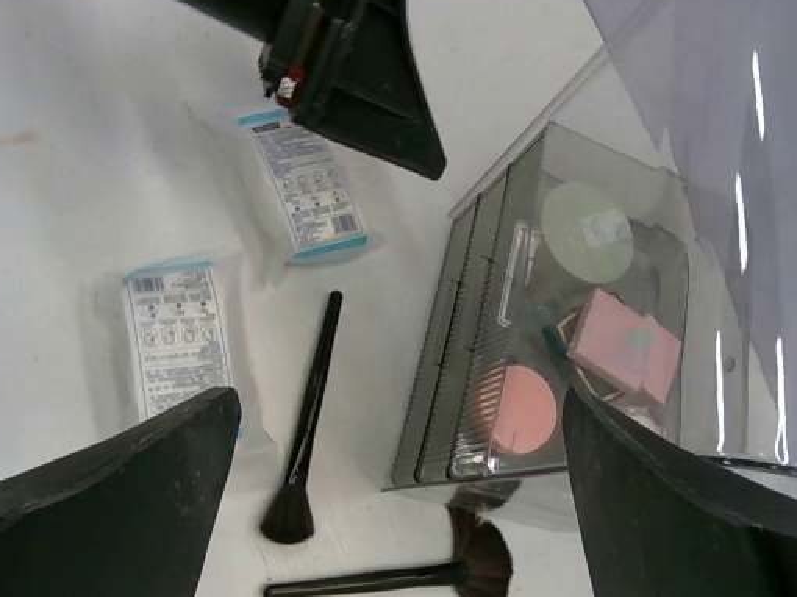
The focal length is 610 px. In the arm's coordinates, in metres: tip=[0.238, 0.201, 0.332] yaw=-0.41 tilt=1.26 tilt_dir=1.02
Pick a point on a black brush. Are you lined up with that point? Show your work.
Black brush: at (478, 571)
Spot straight below the gripper: (238, 501)
Gap right in the picture ≈ 0.182 m
Gap up in the picture ≈ -0.045 m
Picture right, in the arm's axes = (cos(yaw), sin(yaw)) = (cos(-0.41), sin(-0.41)) = (0.917, -0.399)
Picture up, in the arm's axes = (-sin(yaw), cos(yaw)) = (0.399, 0.917)
Move = gap right × picture right + gap up × picture up = 0.182 × (0.917, -0.399) + (-0.045) × (0.399, 0.917) = (0.149, -0.114) m
Target = tip + move = (0.238, 0.201) + (0.149, -0.114) = (0.387, 0.087) m
Length of the move = √(0.149² + (-0.114)²) = 0.188 m
Lined up (within 0.02 m)? 0.188 ≥ 0.02, so no
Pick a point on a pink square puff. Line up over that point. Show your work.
Pink square puff: at (621, 344)
Spot straight below the gripper: (238, 501)
Gap right in the picture ≈ 0.216 m
Gap up in the picture ≈ 0.098 m
Picture right, in the arm's axes = (cos(yaw), sin(yaw)) = (cos(-0.41), sin(-0.41)) = (0.917, -0.399)
Picture up, in the arm's axes = (-sin(yaw), cos(yaw)) = (0.399, 0.917)
Move = gap right × picture right + gap up × picture up = 0.216 × (0.917, -0.399) + 0.098 × (0.399, 0.917) = (0.237, 0.004) m
Target = tip + move = (0.238, 0.201) + (0.237, 0.004) = (0.475, 0.205) m
Length of the move = √(0.237² + 0.004²) = 0.237 m
Lined up before the move (within 0.02 m)? 0.237 ≥ 0.02, so no
